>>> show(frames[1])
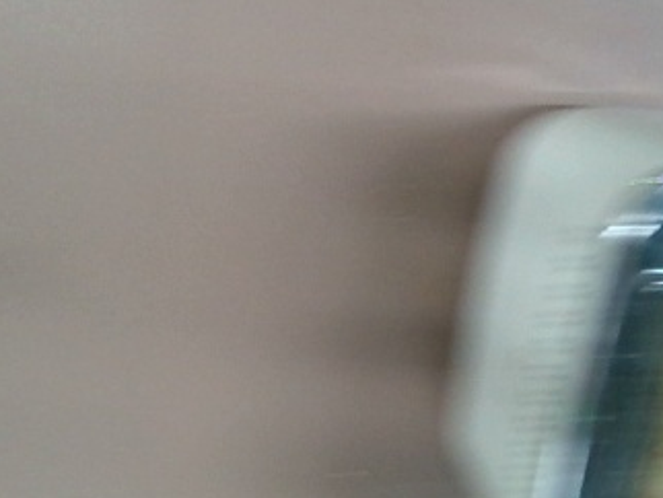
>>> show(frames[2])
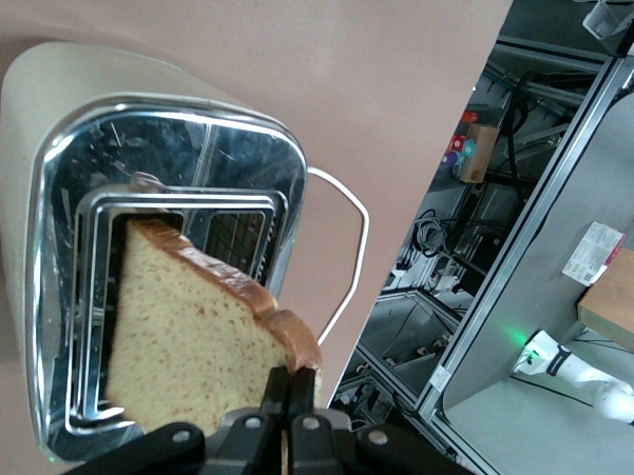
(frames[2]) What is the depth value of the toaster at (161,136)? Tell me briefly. Around 198 mm.
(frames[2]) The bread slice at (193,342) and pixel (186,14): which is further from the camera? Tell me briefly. Pixel (186,14), by depth.
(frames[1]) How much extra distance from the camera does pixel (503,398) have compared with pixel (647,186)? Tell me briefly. Approximately 120 mm.
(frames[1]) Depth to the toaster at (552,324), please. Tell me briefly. 375 mm.
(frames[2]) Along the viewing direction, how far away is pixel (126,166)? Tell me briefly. Around 194 mm.
